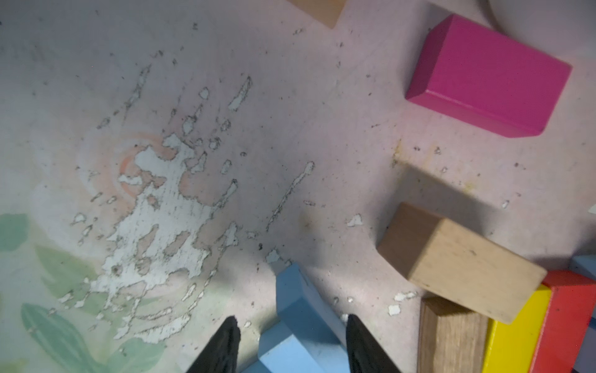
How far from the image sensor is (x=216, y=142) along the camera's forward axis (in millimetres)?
96

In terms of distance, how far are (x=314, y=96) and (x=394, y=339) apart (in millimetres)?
138

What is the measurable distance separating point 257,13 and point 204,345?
0.158 m

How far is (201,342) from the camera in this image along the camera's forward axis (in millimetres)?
119

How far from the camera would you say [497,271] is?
91 mm

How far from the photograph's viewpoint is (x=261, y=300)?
0.115 m

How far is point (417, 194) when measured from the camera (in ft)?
0.353

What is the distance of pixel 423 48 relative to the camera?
92mm

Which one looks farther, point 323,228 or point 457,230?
point 323,228

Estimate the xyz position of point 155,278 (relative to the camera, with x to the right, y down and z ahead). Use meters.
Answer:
(-0.071, 0.038, 0.109)

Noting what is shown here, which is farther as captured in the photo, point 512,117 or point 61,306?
point 61,306

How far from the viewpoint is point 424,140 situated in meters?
0.102

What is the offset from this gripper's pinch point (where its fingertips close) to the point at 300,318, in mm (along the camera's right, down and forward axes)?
(4, -3, -6)

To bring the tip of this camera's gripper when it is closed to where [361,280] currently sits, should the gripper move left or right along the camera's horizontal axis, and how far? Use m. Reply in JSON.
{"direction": "right", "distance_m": 0.039}

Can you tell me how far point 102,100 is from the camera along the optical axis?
8.9cm

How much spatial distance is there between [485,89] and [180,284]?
16.4 cm

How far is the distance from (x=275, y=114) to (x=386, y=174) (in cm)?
6.1

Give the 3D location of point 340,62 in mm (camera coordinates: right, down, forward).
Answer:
(22, -57, 92)

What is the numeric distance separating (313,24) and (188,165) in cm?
8.0

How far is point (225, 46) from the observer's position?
0.291 ft

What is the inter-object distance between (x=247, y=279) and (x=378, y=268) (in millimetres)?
73

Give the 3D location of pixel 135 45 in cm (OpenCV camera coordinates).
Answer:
(-6.4, -6.0, 8.6)

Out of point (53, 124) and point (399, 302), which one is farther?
point (399, 302)

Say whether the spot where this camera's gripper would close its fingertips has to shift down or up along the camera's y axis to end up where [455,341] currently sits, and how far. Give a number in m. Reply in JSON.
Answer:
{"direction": "down", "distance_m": 0.021}

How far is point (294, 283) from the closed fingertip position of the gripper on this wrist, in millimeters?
14
